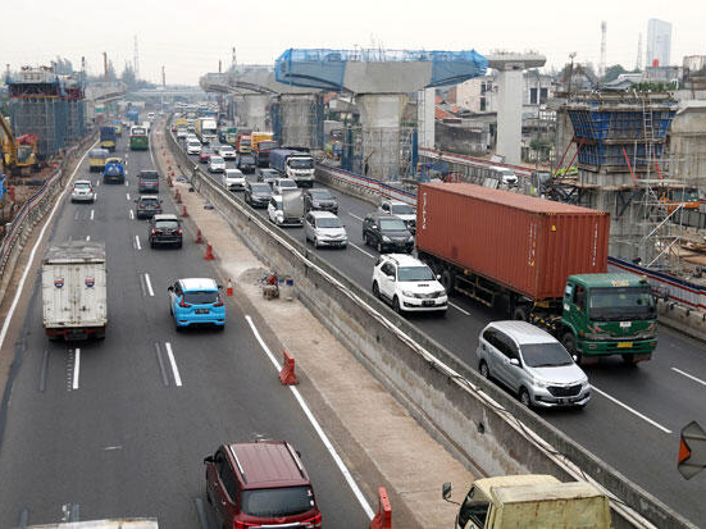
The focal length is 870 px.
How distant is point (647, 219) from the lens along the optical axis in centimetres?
3829

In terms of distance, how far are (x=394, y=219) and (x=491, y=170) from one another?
38.1 m

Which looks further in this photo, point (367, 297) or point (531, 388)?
point (367, 297)

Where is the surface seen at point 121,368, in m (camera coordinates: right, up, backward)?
(-6.69, -2.99, -25.06)

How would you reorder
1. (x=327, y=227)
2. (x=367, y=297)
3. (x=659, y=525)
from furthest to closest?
(x=327, y=227), (x=367, y=297), (x=659, y=525)

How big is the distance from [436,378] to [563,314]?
675 cm

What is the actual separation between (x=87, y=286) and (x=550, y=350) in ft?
45.7

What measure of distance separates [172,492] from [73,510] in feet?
6.13

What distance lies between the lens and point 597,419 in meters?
20.7

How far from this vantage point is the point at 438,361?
20678mm

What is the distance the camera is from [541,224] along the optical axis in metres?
26.3

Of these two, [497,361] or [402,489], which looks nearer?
[402,489]

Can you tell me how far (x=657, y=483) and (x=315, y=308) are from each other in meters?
16.3

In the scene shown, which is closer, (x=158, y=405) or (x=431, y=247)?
(x=158, y=405)

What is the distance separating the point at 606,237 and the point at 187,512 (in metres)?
16.2

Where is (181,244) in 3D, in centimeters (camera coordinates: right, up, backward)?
(-885, 106, -4483)

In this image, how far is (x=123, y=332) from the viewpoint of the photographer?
2894 cm

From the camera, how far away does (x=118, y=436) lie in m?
19.6

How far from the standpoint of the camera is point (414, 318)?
1172 inches

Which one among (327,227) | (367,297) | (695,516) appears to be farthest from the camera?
(327,227)

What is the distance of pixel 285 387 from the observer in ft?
77.4

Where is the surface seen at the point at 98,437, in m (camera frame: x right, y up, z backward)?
(-5.73, -3.89, -19.52)

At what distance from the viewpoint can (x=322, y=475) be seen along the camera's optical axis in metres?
17.7
